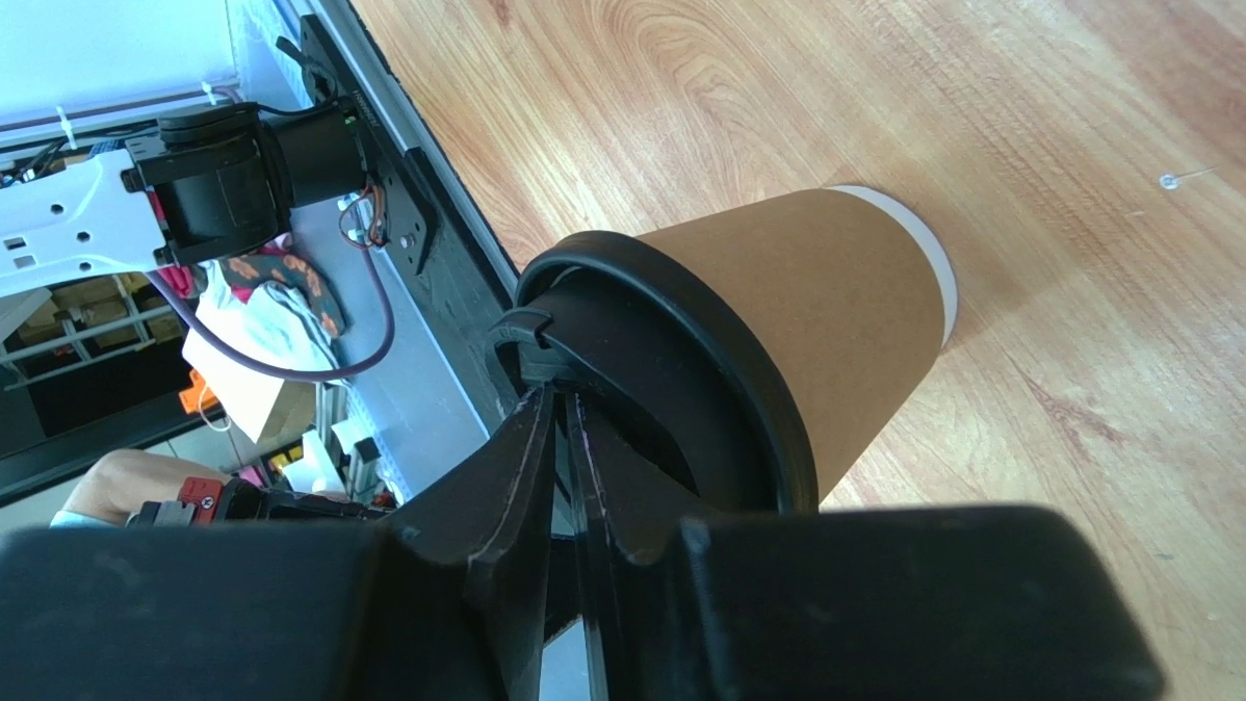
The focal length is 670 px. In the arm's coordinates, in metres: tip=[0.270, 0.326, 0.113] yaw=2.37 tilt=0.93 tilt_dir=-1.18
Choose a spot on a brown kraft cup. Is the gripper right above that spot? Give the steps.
Brown kraft cup: at (837, 319)
Spot straight below the gripper: (837, 265)
Gap right in the picture ~ 0.035 m
Gap up in the picture ~ 0.021 m (as if seen from straight overhead; perspective puts the point's pixel below the landing spot)
Picture right, in the arm's axes = (cos(yaw), sin(yaw)) = (cos(2.37), sin(2.37)) = (-0.717, 0.697)
Picture up, in the arm's axes = (-sin(yaw), cos(yaw)) = (-0.697, -0.717)
Move = gap right * picture right + gap up * picture up = 0.035 * (-0.717, 0.697) + 0.021 * (-0.697, -0.717) = (-0.040, 0.009) m
New position = tip + move = (0.270, 0.326) + (-0.040, 0.009) = (0.230, 0.335) m
Length of the move = sqrt((-0.040)**2 + 0.009**2) = 0.041 m
Lined up (within 0.02 m)? 0.041 >= 0.02, so no
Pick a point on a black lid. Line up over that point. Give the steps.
Black lid: at (665, 373)
Spot straight below the gripper: (837, 265)
Gap right in the picture ~ 0.026 m (as if seen from straight overhead; perspective puts the point's pixel left of the landing spot)
Gap up in the picture ~ 0.022 m (as if seen from straight overhead; perspective puts the point's pixel below the landing spot)
Picture right, in the arm's axes = (cos(yaw), sin(yaw)) = (cos(2.37), sin(2.37)) = (-0.717, 0.697)
Picture up, in the arm's axes = (-sin(yaw), cos(yaw)) = (-0.697, -0.717)
Move = gap right * picture right + gap up * picture up = 0.026 * (-0.717, 0.697) + 0.022 * (-0.697, -0.717) = (-0.034, 0.002) m
New position = tip + move = (0.270, 0.326) + (-0.034, 0.002) = (0.236, 0.328) m
Length of the move = sqrt((-0.034)**2 + 0.002**2) = 0.034 m
Lined up already (within 0.02 m)? 0.034 >= 0.02, so no
